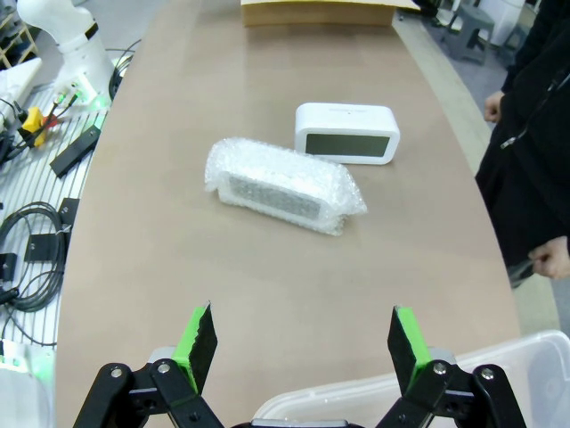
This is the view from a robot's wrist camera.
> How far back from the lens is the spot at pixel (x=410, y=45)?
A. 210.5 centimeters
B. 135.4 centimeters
A
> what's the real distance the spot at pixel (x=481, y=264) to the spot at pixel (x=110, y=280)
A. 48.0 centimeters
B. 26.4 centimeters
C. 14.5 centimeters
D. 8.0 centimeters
A
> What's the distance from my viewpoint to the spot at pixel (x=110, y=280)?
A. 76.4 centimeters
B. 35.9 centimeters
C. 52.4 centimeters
B
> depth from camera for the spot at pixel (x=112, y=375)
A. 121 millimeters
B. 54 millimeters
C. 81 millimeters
C
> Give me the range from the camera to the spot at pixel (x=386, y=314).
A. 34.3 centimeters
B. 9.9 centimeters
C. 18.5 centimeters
A
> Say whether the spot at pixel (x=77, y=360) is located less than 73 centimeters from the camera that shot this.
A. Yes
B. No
A
